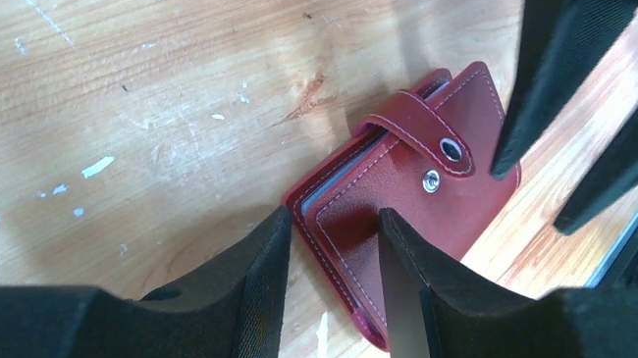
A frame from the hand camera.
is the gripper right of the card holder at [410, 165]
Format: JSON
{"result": false}
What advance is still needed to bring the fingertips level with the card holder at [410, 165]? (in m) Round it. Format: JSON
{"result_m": 0.02}
